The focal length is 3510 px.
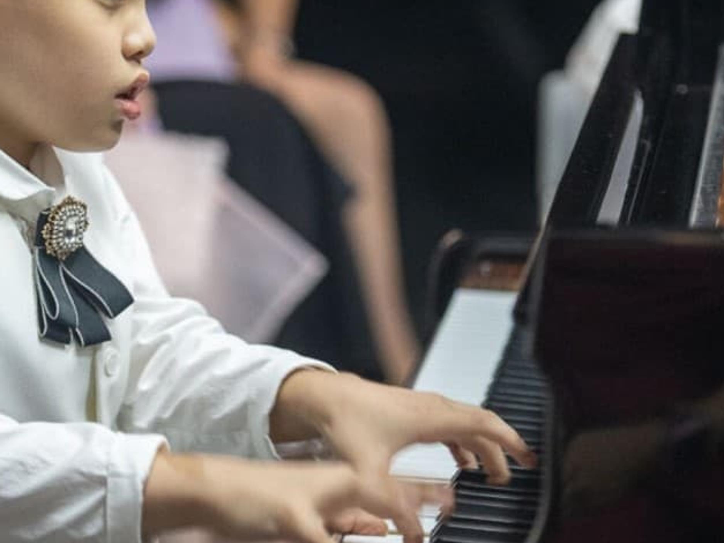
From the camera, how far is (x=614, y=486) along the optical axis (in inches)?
78.0

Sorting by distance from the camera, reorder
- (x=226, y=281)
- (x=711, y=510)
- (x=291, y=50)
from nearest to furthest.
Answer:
(x=711, y=510) < (x=226, y=281) < (x=291, y=50)

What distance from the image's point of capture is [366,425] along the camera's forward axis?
2.28 meters

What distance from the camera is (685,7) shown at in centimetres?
361

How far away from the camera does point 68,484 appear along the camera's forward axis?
6.66 ft

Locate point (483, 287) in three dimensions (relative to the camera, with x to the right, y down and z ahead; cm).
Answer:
(13, 2, 374)

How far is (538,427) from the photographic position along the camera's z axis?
2.74m

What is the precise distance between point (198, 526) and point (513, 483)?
1.63ft

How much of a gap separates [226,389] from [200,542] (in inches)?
114

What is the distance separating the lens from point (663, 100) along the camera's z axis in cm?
328

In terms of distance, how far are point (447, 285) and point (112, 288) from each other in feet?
4.32

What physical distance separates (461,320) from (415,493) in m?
1.44

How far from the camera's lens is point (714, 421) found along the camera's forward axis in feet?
6.51

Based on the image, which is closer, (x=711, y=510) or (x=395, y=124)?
(x=711, y=510)

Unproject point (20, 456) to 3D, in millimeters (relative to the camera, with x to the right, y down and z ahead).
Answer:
(-198, 108, 2041)

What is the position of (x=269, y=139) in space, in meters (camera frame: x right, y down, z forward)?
(-0.16, -0.23, 6.19)

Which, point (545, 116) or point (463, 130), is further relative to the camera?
point (463, 130)

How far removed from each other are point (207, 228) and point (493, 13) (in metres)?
2.31

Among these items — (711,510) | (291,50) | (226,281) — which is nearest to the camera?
(711,510)

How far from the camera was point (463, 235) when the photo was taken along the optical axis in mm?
3888

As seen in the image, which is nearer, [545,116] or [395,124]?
[545,116]

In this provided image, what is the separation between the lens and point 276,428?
2.48 metres

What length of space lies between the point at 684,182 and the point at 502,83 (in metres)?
5.52
